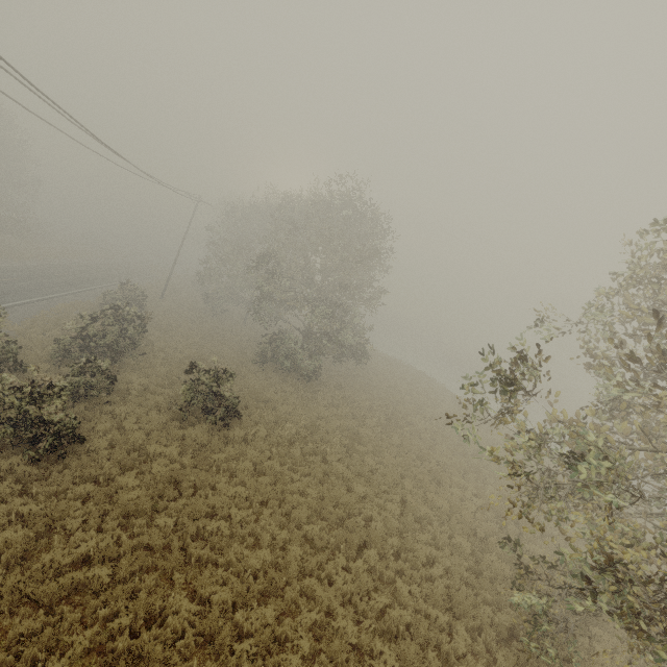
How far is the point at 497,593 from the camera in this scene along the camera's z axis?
35.8 feet

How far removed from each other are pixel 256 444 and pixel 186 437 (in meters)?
2.91

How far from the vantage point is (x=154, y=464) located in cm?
1149

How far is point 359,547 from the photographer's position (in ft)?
36.7

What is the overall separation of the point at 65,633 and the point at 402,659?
7.20 m

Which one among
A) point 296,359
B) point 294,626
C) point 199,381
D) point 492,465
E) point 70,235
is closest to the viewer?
point 294,626

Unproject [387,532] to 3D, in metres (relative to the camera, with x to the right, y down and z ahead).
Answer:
(1.93, 7.14, 11.99)

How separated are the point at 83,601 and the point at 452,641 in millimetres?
8837

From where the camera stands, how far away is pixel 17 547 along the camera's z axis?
25.6 feet

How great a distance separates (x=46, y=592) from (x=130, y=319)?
594 inches

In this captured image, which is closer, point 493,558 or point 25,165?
point 493,558

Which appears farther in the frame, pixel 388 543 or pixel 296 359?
pixel 296 359

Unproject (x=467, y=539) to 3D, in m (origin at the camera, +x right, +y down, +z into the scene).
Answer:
(5.17, 7.95, 12.88)

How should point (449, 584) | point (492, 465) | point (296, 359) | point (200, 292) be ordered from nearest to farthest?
point (449, 584) < point (492, 465) < point (296, 359) < point (200, 292)

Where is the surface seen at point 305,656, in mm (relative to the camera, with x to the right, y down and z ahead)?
(-587, 6861, 7094)

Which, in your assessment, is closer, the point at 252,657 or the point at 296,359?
the point at 252,657

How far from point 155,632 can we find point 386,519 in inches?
306

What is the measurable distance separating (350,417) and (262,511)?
10.0 metres

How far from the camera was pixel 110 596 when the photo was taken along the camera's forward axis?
23.9 ft

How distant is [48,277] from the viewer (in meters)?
30.9

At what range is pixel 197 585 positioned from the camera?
8125 millimetres
